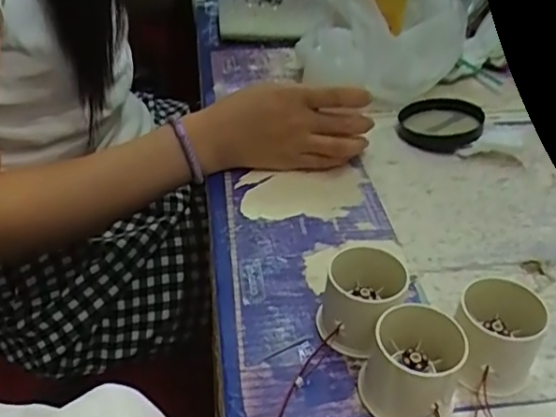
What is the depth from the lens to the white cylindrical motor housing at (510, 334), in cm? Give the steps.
Edge pixels: (501, 277), (501, 396)
True size across the line of sight ≈ 7.3 cm
Size in pixels = 396 − 277 = 119 px
Focal length ≈ 580 px
Depth = focal length × true size / size in pixels = 580 × 7.3 / 119 = 35.6 cm
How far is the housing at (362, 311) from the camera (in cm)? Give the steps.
Edge pixels: (390, 252), (330, 346)
True size across the line of sight ≈ 7.1 cm
Size in pixels = √((390 − 330)² + (346 − 252)²) = 112 px
Depth = focal length × true size / size in pixels = 580 × 7.1 / 112 = 36.8 cm
